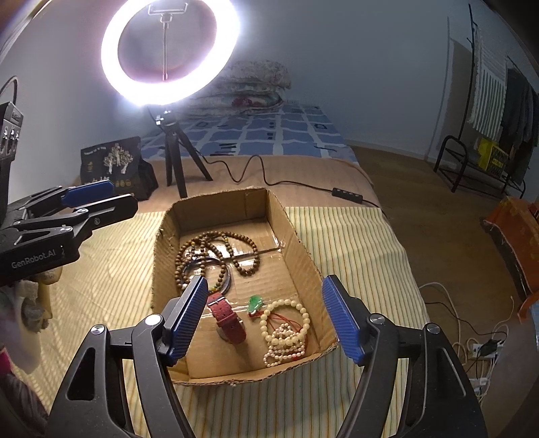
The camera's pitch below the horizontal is 40°.
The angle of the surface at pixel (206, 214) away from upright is 8°.
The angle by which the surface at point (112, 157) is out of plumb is 21°.
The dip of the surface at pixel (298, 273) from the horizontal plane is 81°.
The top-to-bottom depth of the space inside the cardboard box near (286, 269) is 5.6 cm.
